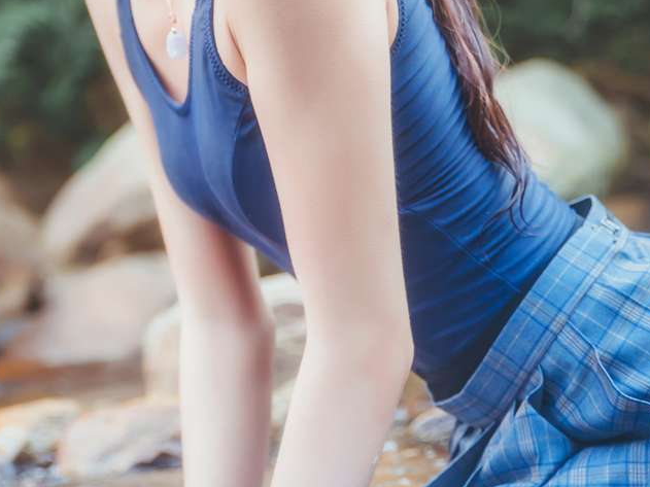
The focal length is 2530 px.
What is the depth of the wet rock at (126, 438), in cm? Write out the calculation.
Edge pixels: (57, 449), (180, 429)
Real size ≈ 10.3 cm
Apparent size = √((180 - 57)² + (449 - 429)²) = 125 px
Distance = focal length × real size / apparent size = 2530 × 10.3 / 125 = 208.5 cm
